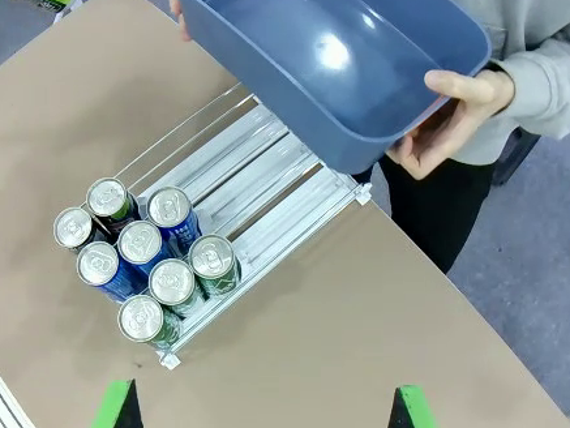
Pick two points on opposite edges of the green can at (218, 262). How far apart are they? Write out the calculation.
Physical span ≈ 4.9 cm
Opposite edges: (195, 274), (235, 254)
Apparent span = √((235 - 195)² + (274 - 254)²) = 45 px
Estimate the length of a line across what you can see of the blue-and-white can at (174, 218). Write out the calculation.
Physical span ≈ 4.5 cm
Opposite edges: (161, 230), (191, 206)
Apparent span = √((191 - 161)² + (230 - 206)²) = 38 px
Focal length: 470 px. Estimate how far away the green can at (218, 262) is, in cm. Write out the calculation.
Depth = focal length · physical span / apparent span = 470 · 4.9 / 45 = 51.2 cm
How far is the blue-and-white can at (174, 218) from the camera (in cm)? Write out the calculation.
Depth = focal length · physical span / apparent span = 470 · 4.5 / 38 = 55.7 cm
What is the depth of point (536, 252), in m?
1.615
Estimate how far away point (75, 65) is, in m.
0.750
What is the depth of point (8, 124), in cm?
72.4
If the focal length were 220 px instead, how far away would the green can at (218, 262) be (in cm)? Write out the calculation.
Depth = focal length · physical span / apparent span = 220 · 4.9 / 45 = 24.0 cm
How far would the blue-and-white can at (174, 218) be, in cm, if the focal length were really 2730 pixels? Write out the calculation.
Depth = focal length · physical span / apparent span = 2730 · 4.5 / 38 = 323.3 cm
